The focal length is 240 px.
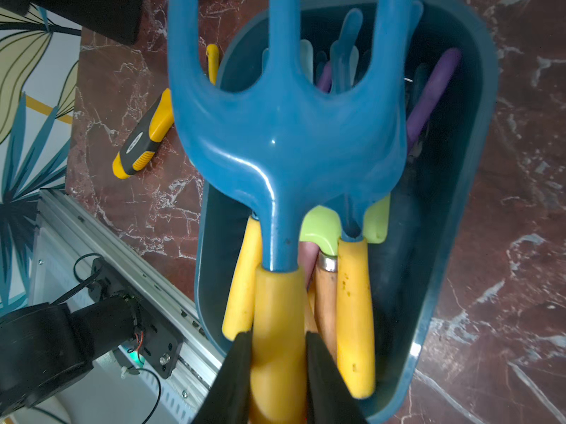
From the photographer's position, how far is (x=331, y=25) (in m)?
0.149

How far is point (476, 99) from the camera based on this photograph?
114 millimetres

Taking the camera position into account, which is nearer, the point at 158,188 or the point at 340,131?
the point at 340,131

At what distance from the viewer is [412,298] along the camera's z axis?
0.513ft

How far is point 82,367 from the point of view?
26.2 centimetres

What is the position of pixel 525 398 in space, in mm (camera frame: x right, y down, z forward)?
(168, 121, 172)

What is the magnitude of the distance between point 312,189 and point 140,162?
0.291 metres

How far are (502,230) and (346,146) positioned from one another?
162mm

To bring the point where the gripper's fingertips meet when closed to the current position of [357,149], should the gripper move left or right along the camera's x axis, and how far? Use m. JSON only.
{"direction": "right", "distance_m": 0.026}

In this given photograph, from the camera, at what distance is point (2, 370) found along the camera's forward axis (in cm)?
21.2

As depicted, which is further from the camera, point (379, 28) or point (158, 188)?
point (158, 188)

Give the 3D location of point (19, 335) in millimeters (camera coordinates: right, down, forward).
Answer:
(-255, 111, 225)

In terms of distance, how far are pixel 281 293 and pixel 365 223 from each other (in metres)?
0.103

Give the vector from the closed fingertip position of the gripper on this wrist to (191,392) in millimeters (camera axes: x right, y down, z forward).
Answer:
(-118, 171, 217)

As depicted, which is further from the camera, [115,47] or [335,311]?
[115,47]

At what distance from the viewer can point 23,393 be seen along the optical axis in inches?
8.36

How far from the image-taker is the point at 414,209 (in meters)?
0.182

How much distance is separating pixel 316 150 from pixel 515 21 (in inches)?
7.22

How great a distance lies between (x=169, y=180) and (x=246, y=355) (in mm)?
267

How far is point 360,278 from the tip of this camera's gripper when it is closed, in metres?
0.072

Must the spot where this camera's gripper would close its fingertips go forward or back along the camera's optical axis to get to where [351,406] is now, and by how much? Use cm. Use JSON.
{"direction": "back", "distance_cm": 3.4}

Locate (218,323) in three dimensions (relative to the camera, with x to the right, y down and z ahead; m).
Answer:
(-0.057, 0.091, 0.209)

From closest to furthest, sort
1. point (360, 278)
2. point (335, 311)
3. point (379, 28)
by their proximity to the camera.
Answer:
point (379, 28), point (360, 278), point (335, 311)

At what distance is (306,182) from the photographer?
7.4cm

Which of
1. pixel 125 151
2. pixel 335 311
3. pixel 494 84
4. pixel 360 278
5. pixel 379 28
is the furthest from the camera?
pixel 125 151

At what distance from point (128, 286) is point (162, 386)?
0.141 metres

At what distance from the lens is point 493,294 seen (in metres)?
0.173
